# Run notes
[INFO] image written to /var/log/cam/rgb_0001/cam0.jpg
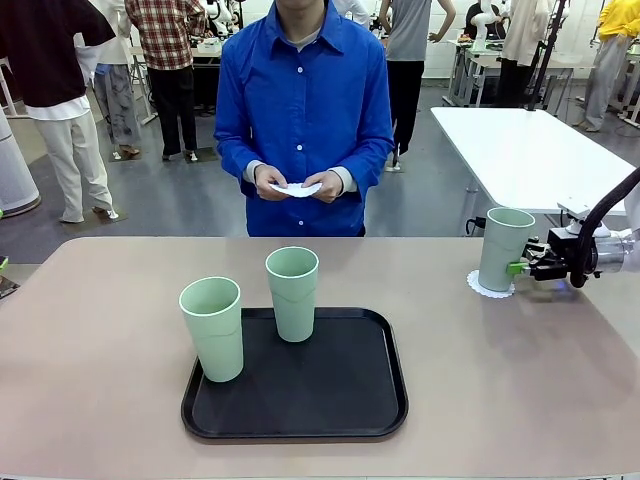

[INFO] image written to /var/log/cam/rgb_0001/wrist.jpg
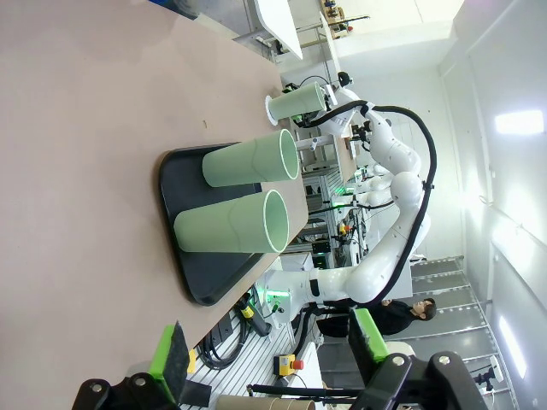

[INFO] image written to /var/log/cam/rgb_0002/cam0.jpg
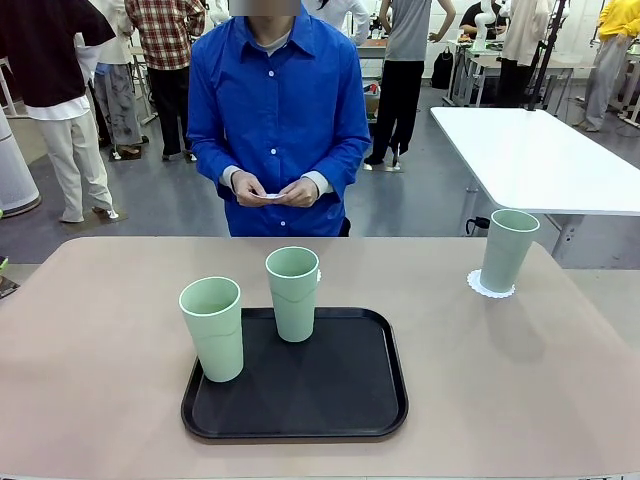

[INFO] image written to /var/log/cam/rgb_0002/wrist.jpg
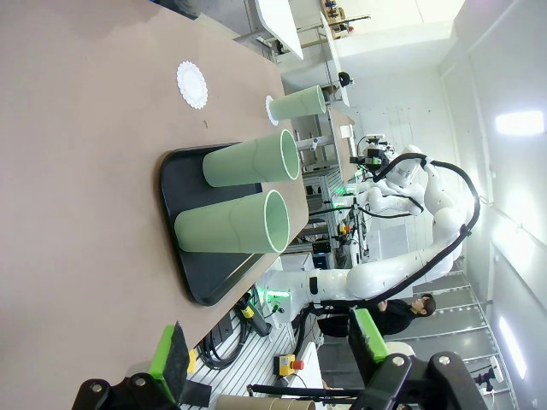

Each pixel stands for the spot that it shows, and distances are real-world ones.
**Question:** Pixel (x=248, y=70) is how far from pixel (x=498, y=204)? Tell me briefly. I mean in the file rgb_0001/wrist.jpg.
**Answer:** Just about 3.78 m.

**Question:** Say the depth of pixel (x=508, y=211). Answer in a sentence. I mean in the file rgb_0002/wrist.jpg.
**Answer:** It's 2.94 m away.

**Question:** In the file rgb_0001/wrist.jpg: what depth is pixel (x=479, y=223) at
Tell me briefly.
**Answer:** 3.78 m from the camera.

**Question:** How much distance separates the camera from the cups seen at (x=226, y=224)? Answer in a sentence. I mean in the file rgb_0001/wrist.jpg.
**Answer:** I'd say 0.41 m.

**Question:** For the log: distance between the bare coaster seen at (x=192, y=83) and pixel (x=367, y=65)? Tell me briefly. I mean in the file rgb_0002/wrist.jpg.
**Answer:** Estimated: 4.16 m.

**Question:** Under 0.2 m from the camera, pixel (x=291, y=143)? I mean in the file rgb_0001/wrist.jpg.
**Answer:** no

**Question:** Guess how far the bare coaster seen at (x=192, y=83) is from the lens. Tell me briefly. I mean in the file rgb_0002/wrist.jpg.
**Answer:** Maybe 0.54 m.

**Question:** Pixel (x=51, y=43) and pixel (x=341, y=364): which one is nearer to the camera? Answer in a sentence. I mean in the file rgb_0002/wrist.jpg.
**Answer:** Pixel (x=51, y=43) is closer to the camera.

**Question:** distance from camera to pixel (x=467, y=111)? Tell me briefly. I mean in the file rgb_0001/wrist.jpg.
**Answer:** Around 3.60 m.

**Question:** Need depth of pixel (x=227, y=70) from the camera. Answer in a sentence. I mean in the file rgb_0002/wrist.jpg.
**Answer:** I'd estimate 0.69 m.

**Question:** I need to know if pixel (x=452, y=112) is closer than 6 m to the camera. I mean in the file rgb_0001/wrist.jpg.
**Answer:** yes

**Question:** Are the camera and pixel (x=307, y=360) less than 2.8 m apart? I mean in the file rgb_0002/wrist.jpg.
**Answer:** yes

